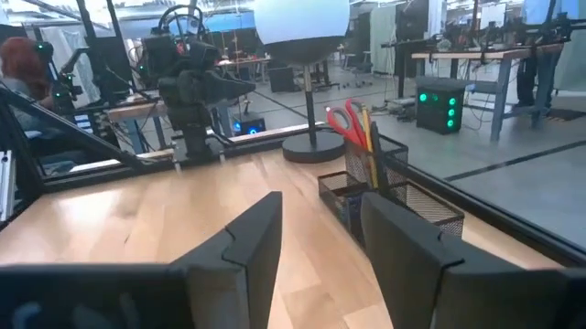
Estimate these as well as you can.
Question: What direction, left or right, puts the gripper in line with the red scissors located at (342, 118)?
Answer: right

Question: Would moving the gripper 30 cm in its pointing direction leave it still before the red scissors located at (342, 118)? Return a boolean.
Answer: true

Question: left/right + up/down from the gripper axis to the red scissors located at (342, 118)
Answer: 7.1 cm right, then 4.5 cm down

